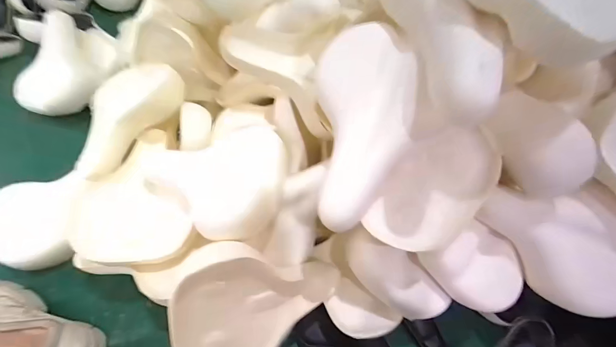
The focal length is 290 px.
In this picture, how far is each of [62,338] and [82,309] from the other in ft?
0.289

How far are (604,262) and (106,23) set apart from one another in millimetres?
1508

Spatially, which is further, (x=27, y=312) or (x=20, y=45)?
(x=20, y=45)

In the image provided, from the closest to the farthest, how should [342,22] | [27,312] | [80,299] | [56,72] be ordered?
[342,22], [27,312], [80,299], [56,72]

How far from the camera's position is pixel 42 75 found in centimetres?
72.8

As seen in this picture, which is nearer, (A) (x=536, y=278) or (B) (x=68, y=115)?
(A) (x=536, y=278)

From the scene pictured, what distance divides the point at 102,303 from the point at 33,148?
45.8 cm

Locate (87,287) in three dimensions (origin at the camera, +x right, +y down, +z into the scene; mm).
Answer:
(-406, 210, 542)

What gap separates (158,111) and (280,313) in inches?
17.07

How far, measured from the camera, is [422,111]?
0.315 metres

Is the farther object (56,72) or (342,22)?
(56,72)

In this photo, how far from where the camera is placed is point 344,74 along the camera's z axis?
359mm

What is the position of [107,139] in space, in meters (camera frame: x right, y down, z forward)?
(-0.371, -0.063, 0.545)

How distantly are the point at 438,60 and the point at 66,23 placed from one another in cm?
93.5

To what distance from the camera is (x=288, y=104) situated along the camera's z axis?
0.472 meters

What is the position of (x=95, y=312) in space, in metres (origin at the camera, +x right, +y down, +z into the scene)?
(-0.382, 0.249, 0.529)

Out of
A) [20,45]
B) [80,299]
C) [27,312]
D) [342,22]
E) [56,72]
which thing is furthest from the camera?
[20,45]

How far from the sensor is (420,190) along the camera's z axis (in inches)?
15.34

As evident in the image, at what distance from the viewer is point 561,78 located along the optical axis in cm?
37.7

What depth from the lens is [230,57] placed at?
1.313 feet

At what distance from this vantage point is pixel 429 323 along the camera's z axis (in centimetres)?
55.0

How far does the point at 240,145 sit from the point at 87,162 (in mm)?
295

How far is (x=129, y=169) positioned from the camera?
0.529m
